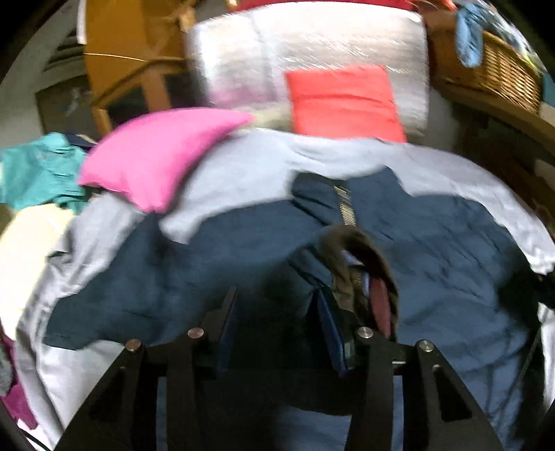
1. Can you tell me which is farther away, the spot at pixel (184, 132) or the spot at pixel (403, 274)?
spot at pixel (184, 132)
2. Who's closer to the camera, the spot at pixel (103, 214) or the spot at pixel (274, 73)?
spot at pixel (103, 214)
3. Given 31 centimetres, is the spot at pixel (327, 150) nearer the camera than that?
Nope
